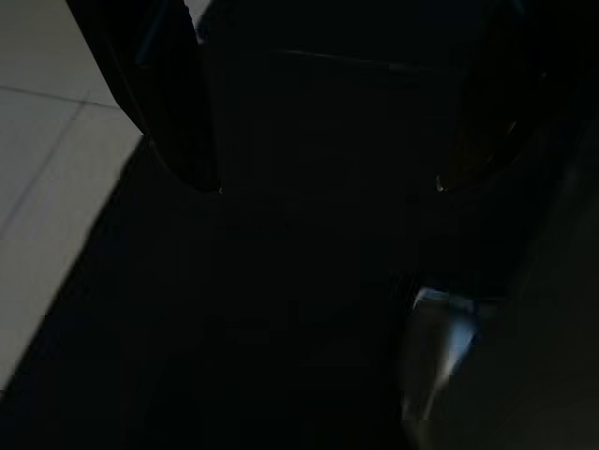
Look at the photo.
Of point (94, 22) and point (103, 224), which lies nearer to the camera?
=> Point (94, 22)
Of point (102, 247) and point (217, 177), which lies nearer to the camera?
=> Point (217, 177)
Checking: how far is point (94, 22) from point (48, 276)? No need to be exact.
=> 71 cm
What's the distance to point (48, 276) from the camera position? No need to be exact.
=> 64 cm
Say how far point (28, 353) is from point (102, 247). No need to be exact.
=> 20 cm
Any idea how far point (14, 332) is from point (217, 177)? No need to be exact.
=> 70 cm
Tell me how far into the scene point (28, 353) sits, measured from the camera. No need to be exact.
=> 59 cm
